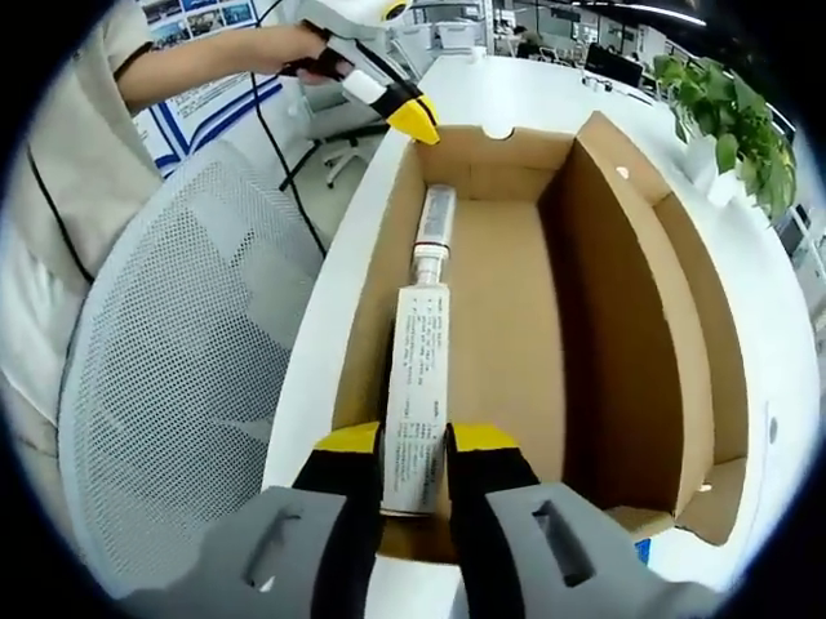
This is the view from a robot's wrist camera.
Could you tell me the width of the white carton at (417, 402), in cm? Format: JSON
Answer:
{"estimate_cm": 2.5}
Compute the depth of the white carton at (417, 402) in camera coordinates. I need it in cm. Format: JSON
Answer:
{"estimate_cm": 11.6}
